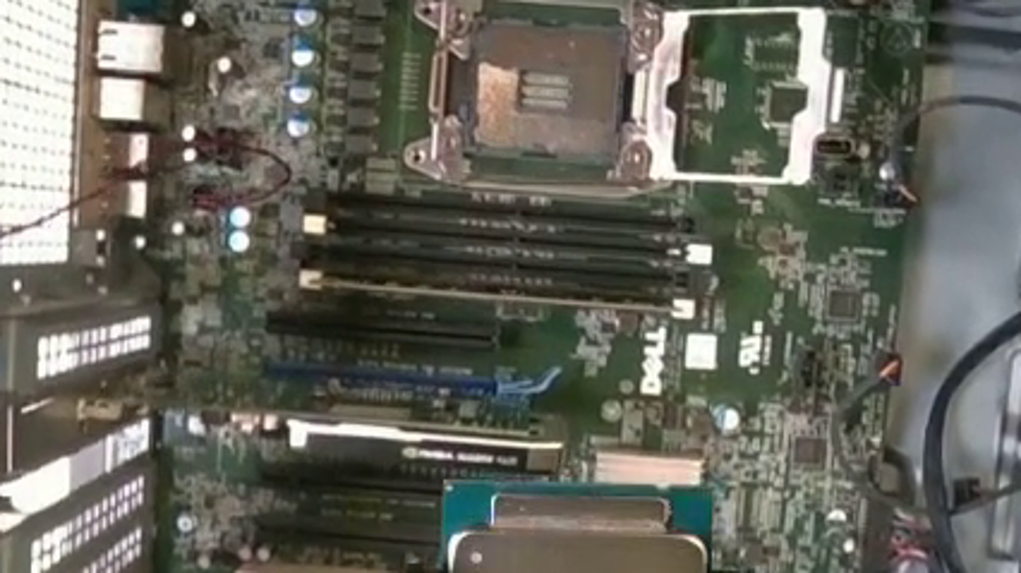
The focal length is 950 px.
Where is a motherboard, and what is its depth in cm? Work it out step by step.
Position in the image: (526, 197)
Edges: (150, 237), (900, 266)
Size in the image = √((900 - 150)² + (266 - 237)²) = 751 px
True size ≈ 29.2 cm
Depth = focal length · true size / size in the image = 950 · 29.2 / 751 = 36.9 cm
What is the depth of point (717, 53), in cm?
36.0
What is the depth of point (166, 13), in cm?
35.9
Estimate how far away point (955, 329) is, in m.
0.38
